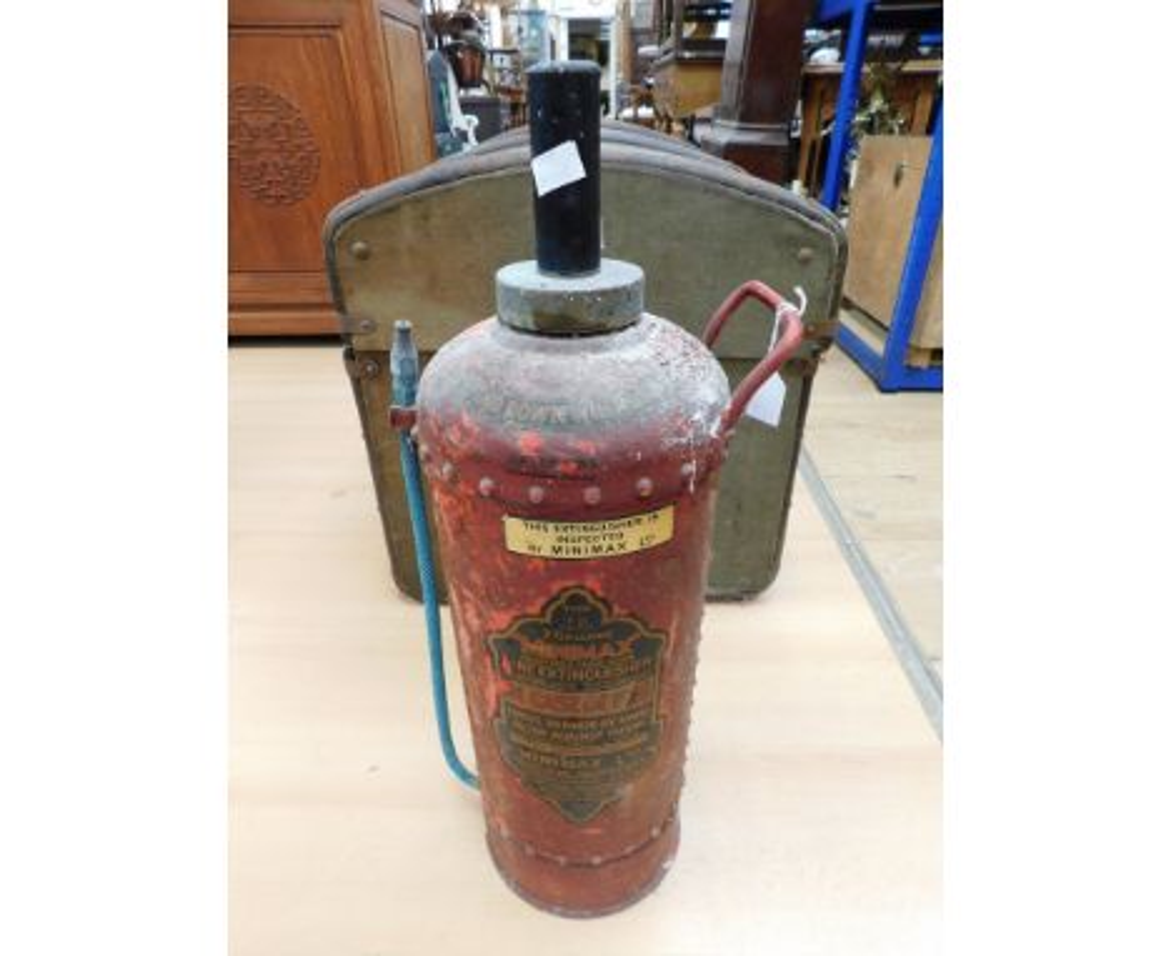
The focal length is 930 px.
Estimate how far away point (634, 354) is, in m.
0.67
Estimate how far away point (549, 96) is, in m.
0.62
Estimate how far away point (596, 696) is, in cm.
73.4
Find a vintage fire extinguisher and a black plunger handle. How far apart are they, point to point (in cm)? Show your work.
Vintage fire extinguisher: at (571, 529), depth: about 65.9 cm
Black plunger handle: at (579, 198), depth: about 64.7 cm
Difference in the image plane: about 23.0 cm
Depth difference = 65.9 - 64.7 = 1.2 cm
Straight-line distance = sqrt(difference in the image plane^2 + depth difference^2) = sqrt(23.0^2 + 1.2^2) = 23.0 cm
